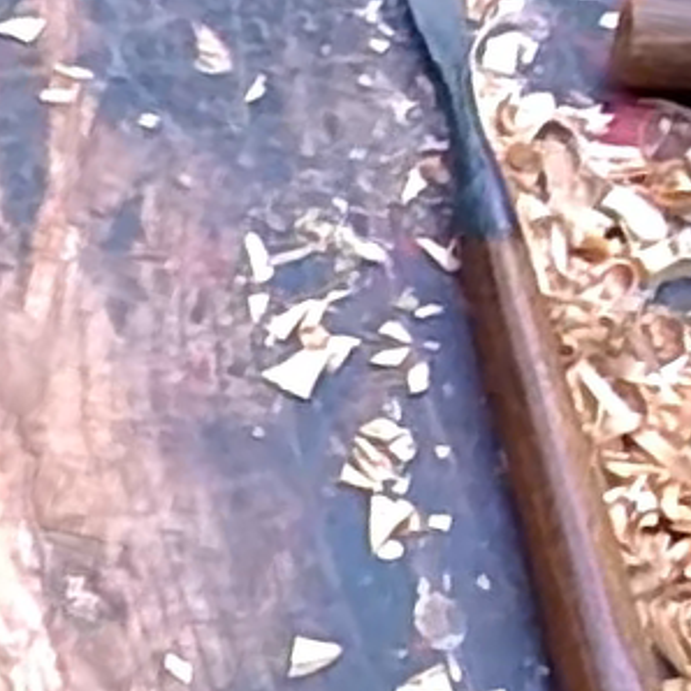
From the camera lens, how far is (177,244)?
304 mm

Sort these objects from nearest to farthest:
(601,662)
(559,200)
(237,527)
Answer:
(601,662) < (237,527) < (559,200)

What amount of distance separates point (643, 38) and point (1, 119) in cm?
13.6

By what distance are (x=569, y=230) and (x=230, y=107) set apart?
0.078 metres

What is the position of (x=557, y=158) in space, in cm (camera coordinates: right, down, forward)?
(4.4, -3.9, 30.9)

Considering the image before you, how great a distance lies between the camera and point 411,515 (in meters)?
0.271

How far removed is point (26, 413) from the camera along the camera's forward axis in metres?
0.286

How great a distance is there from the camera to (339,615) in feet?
0.864

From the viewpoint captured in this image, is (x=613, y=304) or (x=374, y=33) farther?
(x=374, y=33)

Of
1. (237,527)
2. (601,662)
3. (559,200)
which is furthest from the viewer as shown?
(559,200)

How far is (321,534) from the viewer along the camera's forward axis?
271 mm

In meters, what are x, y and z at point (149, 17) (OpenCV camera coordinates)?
(-0.043, -0.072, 0.336)

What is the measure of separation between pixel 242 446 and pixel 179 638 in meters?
0.039

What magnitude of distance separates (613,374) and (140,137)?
0.112 m

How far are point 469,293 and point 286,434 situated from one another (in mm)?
46

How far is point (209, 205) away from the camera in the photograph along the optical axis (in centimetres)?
30.9

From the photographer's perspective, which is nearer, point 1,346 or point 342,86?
point 1,346

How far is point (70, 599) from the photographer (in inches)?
10.54

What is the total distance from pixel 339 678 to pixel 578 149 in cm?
12.3

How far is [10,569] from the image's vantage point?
271mm

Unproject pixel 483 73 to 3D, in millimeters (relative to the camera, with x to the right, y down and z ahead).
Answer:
(30, -58, 322)

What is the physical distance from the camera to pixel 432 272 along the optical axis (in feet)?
0.981
